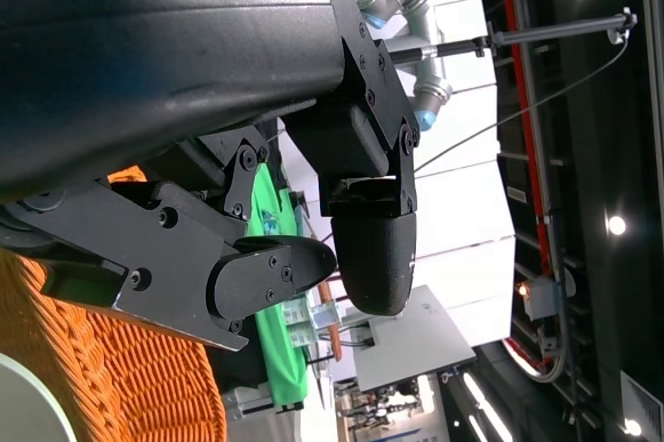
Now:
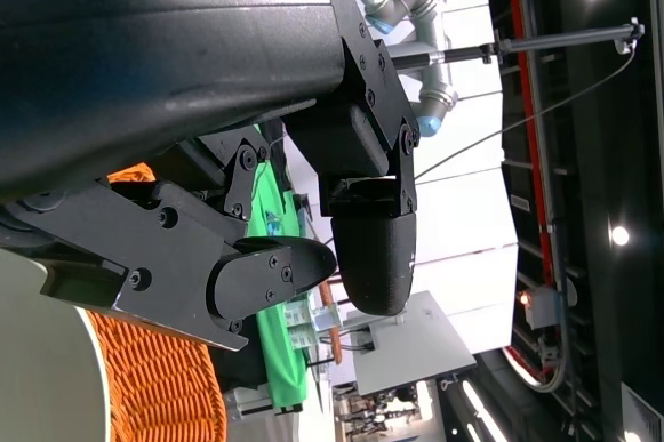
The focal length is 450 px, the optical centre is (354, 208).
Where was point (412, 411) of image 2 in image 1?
[413, 405]
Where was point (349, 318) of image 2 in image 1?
[348, 314]
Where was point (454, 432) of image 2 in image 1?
[456, 424]
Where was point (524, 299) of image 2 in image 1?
[522, 291]
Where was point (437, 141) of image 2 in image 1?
[431, 134]
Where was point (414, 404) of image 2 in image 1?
[415, 398]
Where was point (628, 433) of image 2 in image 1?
[628, 421]
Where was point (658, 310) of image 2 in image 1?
[656, 298]
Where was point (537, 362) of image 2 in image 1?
[537, 353]
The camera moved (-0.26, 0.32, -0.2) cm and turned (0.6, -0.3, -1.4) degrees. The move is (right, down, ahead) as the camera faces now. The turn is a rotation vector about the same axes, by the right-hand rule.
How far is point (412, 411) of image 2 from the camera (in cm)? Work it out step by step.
Same point in image 1: (413, 405)
Lens distortion: small
With the camera's turn undone = (413, 405) rotated by (-0.6, 0.3, 1.4) degrees = (411, 412)
Parallax in x = 411 - 412 = -1 px, too small to triangulate
Depth by eye ~ 447.9 cm
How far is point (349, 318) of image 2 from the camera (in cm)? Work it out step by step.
Same point in image 1: (348, 314)
Lens distortion: small
With the camera's turn undone = (348, 314) rotated by (-0.6, 0.3, 1.4) degrees = (348, 319)
Parallax in x = 348 - 349 = -1 px, too small to triangulate
Depth by eye ~ 169.0 cm
